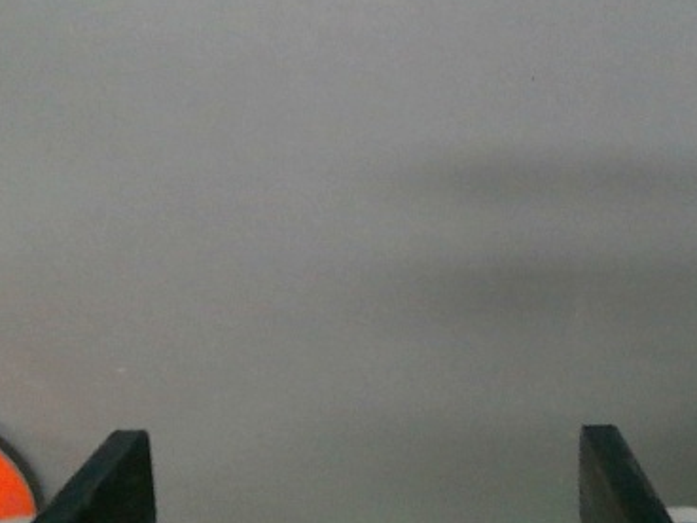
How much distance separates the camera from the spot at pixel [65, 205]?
roughly 23.4 inches
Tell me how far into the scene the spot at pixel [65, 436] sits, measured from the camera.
roughly 26.4 inches
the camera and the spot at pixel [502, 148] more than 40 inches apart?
nope
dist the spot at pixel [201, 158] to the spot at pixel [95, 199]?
roughly 3.6 inches
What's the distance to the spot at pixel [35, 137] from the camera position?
roughly 22.7 inches
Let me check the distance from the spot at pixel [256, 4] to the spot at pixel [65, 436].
roughly 16.0 inches
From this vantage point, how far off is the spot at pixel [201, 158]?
roughly 22.4 inches
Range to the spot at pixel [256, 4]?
roughly 20.6 inches
